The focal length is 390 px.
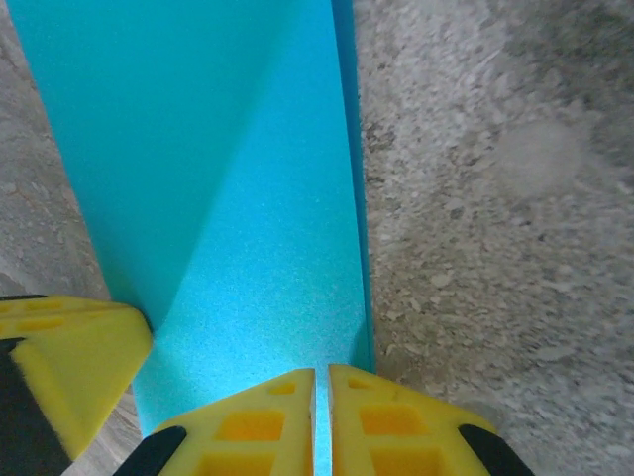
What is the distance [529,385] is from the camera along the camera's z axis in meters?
0.072

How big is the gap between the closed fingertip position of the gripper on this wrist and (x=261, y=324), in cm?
2.2

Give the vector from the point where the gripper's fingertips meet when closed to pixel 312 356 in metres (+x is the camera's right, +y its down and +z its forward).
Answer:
(-0.003, -0.006, 0.004)

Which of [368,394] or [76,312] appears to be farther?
[76,312]

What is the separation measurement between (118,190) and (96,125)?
0.063 feet

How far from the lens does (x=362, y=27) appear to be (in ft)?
0.221

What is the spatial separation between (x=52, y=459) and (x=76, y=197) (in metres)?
0.076

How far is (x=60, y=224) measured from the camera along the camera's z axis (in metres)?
0.139

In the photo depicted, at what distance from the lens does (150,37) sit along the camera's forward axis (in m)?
0.090

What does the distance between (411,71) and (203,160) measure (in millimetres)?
53

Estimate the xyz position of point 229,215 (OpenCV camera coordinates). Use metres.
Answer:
(-0.022, -0.006, 0.095)

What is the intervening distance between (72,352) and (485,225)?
0.344 feet

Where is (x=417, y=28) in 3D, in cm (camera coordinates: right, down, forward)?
(1.6, -3.5, 6.3)

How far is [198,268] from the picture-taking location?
4.22 inches

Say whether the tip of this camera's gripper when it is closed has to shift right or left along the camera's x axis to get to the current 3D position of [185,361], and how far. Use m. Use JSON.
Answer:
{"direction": "left", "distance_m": 0.044}

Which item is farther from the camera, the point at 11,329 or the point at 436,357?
the point at 11,329

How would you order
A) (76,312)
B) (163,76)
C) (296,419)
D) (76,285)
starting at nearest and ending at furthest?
(296,419) < (163,76) < (76,312) < (76,285)

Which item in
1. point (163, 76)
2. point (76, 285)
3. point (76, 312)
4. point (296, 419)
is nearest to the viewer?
point (296, 419)

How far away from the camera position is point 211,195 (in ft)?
0.314

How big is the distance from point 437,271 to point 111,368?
0.316 ft

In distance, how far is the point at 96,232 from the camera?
126 mm

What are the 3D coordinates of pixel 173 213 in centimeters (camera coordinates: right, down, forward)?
(-3.9, -0.7, 10.5)

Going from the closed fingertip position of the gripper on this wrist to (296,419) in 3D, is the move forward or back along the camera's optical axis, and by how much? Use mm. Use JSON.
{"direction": "back", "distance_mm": 27}

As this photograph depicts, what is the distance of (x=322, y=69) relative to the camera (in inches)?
2.85

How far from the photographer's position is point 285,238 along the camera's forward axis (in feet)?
0.292

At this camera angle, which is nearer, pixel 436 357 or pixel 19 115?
pixel 436 357

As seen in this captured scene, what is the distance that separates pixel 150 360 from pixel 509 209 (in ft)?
0.409
